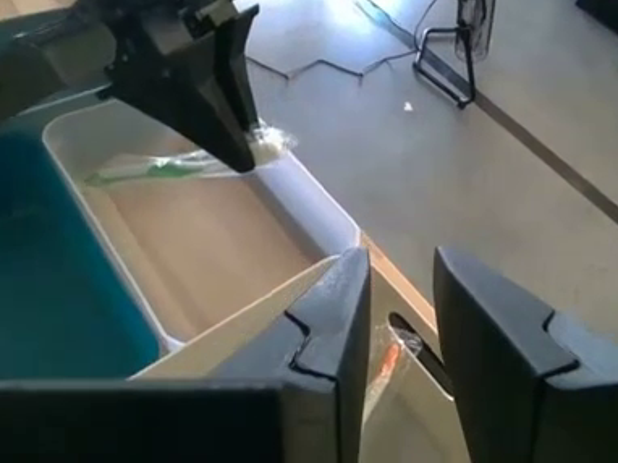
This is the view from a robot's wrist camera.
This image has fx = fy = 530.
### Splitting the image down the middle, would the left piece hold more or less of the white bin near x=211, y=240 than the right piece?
more

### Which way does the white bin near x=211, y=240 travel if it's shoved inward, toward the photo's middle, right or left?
right

